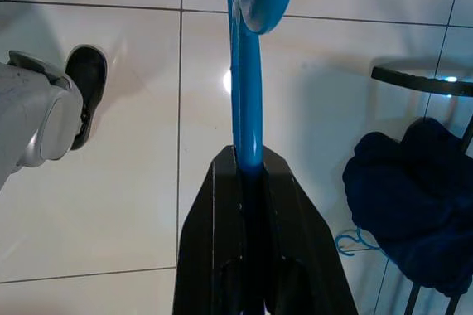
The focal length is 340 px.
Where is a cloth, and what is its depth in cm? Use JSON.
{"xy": [432, 199], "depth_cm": 66.7}
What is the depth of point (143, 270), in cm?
77.8
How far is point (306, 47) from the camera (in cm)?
66.2
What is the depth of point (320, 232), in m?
0.070
